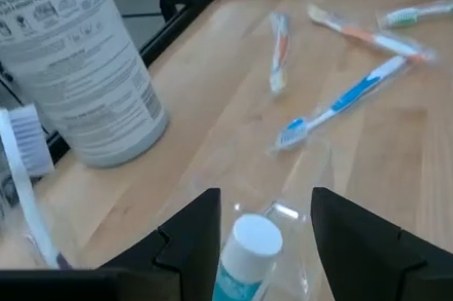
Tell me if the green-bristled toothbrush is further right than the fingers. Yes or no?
yes
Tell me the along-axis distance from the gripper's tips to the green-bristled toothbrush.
31.5 cm
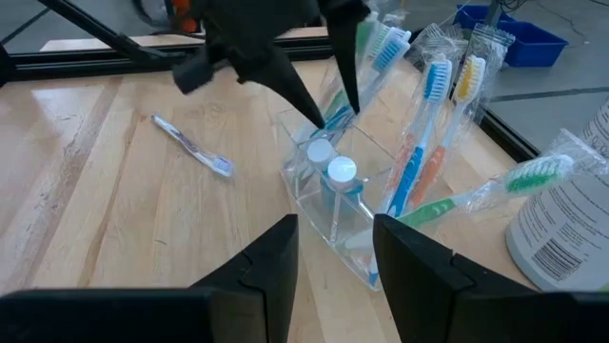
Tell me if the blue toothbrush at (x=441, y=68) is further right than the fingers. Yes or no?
yes
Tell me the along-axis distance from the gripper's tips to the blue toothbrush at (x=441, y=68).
13.5 cm
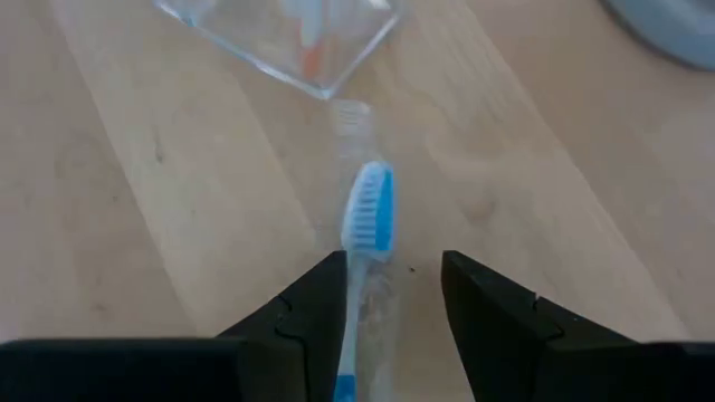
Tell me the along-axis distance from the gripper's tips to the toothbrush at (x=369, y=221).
0.6 cm
